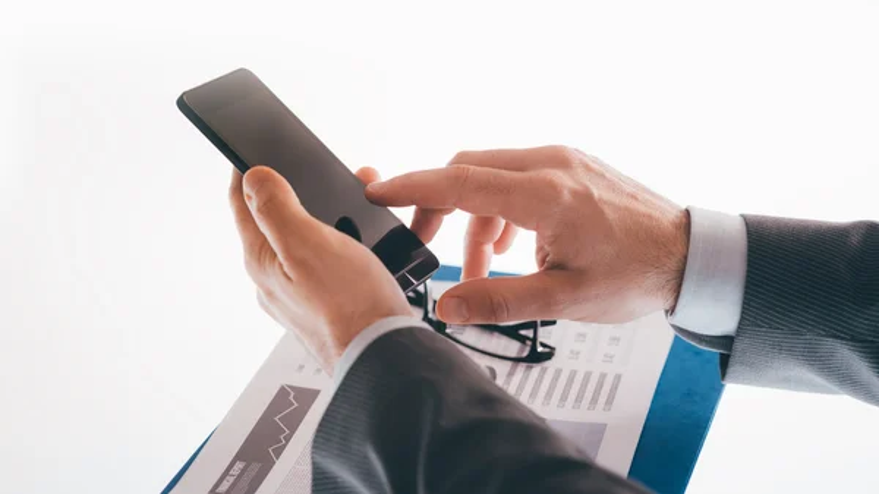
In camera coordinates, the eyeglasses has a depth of 831 mm.
